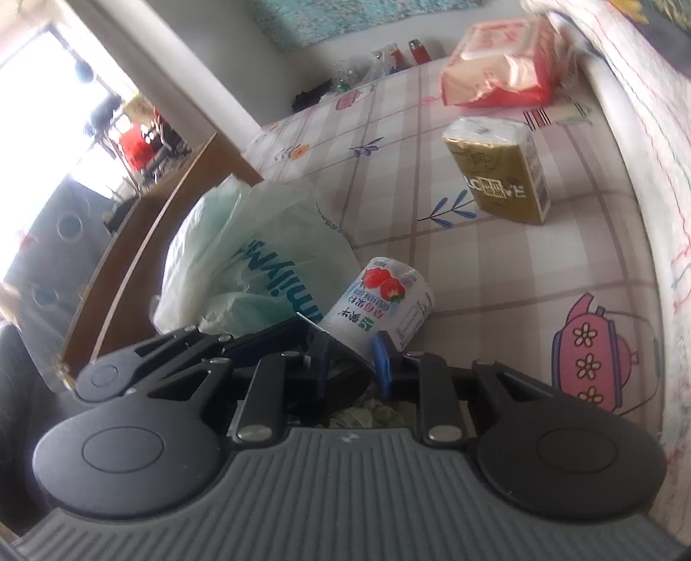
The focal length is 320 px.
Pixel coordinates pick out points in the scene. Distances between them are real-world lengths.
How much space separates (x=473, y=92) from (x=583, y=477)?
1.101 ft

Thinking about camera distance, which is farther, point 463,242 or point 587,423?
point 463,242

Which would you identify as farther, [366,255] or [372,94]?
[372,94]

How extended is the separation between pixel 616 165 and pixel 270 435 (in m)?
0.273

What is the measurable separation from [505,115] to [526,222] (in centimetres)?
14.3

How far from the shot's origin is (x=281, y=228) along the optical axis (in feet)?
0.829

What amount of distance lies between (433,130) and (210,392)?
319mm

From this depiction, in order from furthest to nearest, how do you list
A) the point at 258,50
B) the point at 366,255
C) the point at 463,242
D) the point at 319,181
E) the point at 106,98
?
the point at 106,98 → the point at 258,50 → the point at 319,181 → the point at 366,255 → the point at 463,242

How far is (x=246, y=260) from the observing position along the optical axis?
0.222 m

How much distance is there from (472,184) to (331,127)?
31.8 centimetres

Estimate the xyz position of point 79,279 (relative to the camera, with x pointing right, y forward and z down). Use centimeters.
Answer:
(-222.9, 196.4, 10.9)

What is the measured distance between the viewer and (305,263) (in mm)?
241

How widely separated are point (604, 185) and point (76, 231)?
3076mm

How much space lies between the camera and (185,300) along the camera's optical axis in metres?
0.194

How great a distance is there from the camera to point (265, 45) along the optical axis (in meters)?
1.677

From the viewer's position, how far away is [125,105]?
2204mm

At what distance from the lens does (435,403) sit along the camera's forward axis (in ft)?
0.221

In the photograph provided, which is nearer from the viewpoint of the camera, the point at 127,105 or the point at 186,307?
the point at 186,307

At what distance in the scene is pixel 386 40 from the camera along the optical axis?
1525mm

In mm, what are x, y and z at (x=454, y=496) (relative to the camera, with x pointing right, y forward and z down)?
(17, 41, 37)

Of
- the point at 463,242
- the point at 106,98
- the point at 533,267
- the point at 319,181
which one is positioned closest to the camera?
the point at 533,267

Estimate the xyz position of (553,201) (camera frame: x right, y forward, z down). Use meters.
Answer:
(0.144, 0.195, -0.046)

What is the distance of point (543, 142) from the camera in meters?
0.226
